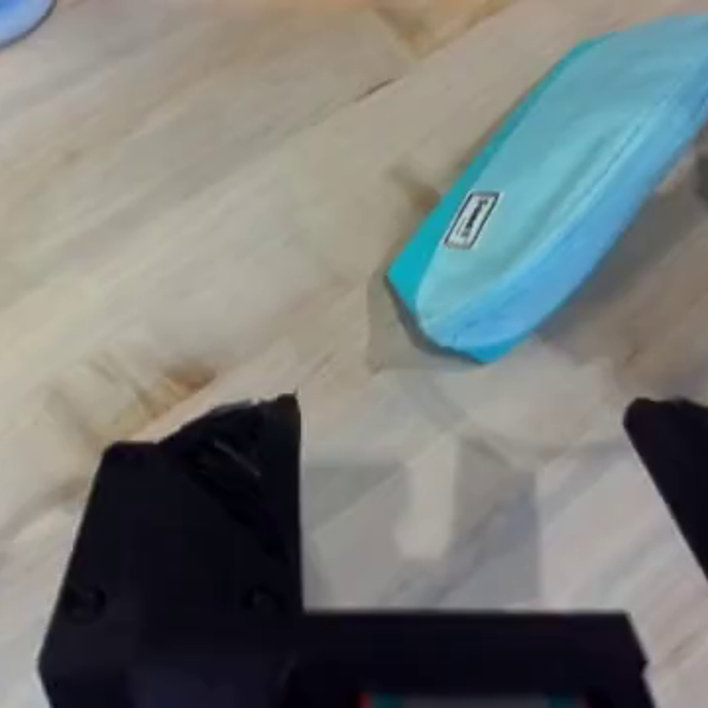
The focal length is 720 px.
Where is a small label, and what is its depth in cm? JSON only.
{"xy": [471, 223], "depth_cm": 33.0}
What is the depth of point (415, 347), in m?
0.385
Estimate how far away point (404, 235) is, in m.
0.399
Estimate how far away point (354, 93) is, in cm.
41.6
